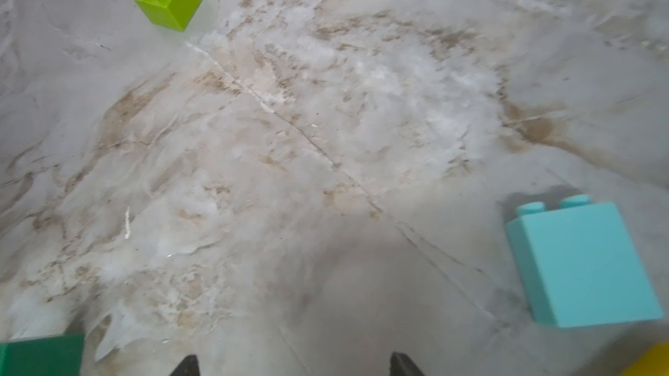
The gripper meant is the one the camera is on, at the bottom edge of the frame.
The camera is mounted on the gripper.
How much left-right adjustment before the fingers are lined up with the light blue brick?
0.10 m right or so.
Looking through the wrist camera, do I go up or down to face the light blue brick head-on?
Move the hand up.
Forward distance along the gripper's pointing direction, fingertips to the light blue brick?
About 0.02 m.
